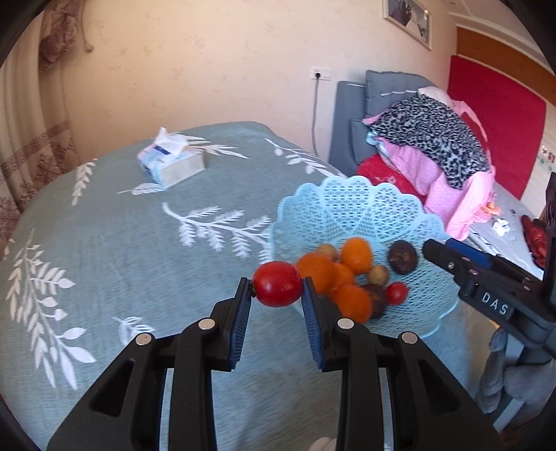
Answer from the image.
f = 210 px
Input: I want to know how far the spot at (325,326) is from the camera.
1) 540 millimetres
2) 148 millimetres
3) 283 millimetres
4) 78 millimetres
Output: 4) 78 millimetres
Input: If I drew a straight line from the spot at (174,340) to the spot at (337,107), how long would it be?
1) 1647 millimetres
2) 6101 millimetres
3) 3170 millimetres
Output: 1) 1647 millimetres
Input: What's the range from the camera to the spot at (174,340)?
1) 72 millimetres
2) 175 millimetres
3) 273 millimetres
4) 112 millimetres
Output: 1) 72 millimetres
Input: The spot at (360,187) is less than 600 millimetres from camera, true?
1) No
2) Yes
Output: 2) Yes
